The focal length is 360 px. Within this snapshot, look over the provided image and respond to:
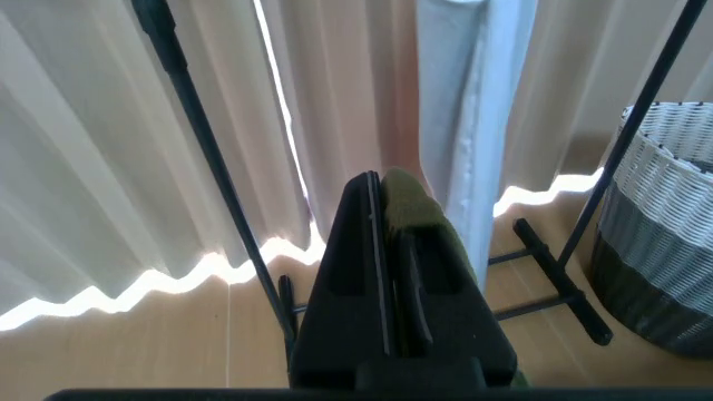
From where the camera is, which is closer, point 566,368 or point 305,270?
point 566,368

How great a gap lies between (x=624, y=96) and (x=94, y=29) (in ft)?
3.941

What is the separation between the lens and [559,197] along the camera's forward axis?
116.9 centimetres

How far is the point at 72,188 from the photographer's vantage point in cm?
82.4

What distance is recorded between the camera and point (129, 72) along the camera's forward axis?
677 mm

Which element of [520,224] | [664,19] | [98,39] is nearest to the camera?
[98,39]

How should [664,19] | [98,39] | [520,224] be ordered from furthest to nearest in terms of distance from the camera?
1. [520,224]
2. [664,19]
3. [98,39]

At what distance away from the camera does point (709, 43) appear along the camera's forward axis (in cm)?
88.3

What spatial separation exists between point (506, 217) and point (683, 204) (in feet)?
1.590

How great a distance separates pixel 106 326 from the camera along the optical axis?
3.276ft

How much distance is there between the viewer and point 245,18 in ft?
2.187

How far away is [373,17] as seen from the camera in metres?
0.692

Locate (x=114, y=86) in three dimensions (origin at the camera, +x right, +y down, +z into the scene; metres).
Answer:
(-0.452, -0.218, 0.689)

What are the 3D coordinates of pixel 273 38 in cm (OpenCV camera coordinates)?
(-14.9, -30.9, 69.0)

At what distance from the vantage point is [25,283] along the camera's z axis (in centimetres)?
97.8

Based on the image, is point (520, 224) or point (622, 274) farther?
point (520, 224)

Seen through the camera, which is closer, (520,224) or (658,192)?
(658,192)

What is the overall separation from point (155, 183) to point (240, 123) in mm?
264

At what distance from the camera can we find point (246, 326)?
966 mm

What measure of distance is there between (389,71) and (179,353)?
862 mm

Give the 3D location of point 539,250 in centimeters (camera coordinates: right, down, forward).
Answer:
(53.2, 14.0, 102.2)

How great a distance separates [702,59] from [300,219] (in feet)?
3.670

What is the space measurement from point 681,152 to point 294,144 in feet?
2.926
